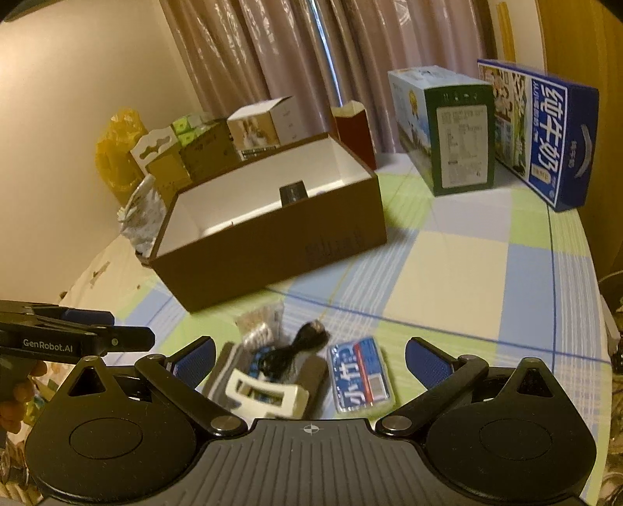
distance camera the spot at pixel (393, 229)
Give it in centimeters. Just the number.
45.0
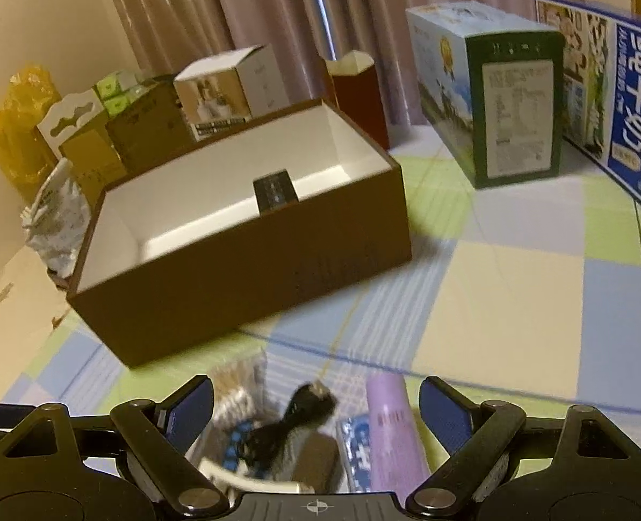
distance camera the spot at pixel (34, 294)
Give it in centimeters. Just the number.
111.2
